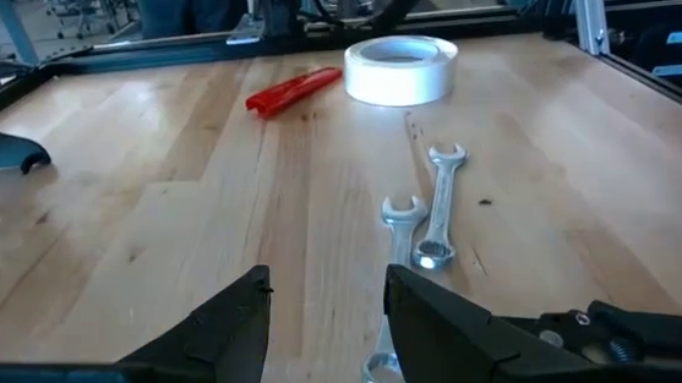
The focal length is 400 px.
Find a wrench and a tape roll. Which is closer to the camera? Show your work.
Wrench: at (383, 377), depth ~ 17.1 cm
Tape roll: at (399, 66), depth ~ 37.3 cm
Comparison: 17.1 < 37.3
Answer: wrench
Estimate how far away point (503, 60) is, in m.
0.465
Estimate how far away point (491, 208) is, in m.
0.254
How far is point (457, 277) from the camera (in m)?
0.212
